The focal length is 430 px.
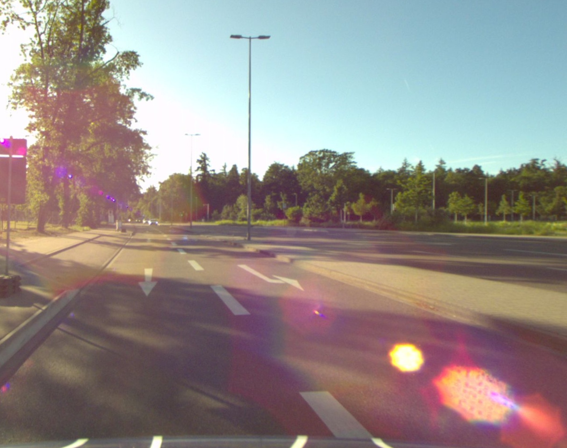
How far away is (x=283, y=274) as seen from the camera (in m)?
12.4

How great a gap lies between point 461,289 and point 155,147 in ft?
173

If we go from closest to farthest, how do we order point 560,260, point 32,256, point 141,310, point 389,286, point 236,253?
point 141,310
point 389,286
point 32,256
point 560,260
point 236,253

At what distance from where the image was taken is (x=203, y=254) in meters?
18.6

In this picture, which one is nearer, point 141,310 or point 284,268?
point 141,310

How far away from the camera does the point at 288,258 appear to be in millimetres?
15450

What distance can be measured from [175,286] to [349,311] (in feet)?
14.1

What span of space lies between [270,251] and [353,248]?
16.7 ft

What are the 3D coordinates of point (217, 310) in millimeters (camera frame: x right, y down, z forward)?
(-1237, 1550, 7615)

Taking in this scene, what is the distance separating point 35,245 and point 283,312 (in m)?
16.9

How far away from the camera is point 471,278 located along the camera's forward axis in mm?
12445

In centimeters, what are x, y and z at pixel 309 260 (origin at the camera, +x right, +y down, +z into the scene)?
(64, 120, 1499)

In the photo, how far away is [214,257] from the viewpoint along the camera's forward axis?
17.3 m

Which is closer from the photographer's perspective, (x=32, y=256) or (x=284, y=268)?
(x=284, y=268)

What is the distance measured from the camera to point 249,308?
786 centimetres

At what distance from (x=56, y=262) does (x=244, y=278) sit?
7.54 metres

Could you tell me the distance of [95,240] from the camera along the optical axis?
27.0 metres

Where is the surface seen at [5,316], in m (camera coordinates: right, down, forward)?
(-4.38, 1.49, 5.87)

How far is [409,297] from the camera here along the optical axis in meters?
8.46

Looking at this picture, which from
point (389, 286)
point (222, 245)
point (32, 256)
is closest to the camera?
point (389, 286)

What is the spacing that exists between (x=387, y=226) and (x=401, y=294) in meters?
40.2

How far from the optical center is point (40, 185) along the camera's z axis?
30.5 metres

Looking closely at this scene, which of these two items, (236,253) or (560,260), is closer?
(560,260)
